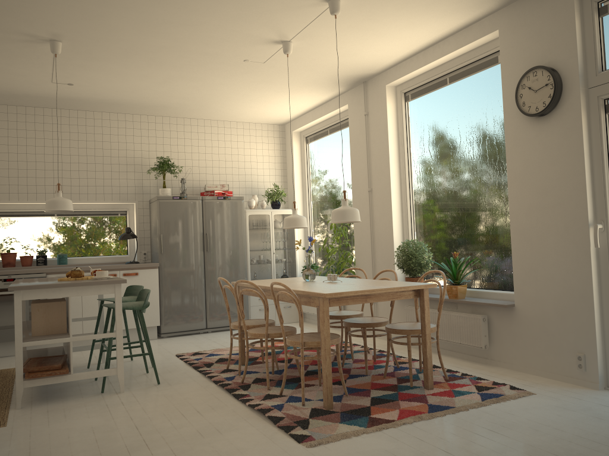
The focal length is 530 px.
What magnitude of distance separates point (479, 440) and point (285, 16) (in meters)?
3.32

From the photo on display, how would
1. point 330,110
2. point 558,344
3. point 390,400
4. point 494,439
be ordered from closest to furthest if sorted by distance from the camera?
1. point 494,439
2. point 390,400
3. point 558,344
4. point 330,110

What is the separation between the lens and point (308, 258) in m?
4.51

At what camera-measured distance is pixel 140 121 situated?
22.9 ft

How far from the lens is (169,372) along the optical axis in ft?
15.2

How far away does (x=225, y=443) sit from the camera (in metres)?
2.88

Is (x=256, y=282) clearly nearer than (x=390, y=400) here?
No

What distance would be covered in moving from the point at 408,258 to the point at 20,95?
4655 mm

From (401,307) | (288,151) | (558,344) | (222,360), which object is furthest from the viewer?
(288,151)

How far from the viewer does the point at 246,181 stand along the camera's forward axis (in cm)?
762

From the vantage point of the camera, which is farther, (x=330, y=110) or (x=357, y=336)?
(x=330, y=110)

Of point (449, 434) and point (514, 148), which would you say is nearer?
point (449, 434)

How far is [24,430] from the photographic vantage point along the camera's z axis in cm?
324

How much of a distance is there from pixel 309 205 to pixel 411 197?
7.70 feet

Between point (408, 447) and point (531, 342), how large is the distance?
1.81 metres

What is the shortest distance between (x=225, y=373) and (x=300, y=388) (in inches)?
31.3

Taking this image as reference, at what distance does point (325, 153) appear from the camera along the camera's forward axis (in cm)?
721

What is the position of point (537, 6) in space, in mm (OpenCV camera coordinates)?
(1740, -1627, 3941)

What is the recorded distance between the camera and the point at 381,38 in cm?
475

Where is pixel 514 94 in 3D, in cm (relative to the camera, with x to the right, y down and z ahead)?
(165, -102, 414)

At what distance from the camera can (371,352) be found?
505 centimetres

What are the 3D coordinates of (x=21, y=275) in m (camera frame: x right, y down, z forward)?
(-3.09, 0.56, 5.75)

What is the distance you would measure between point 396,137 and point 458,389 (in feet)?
9.51
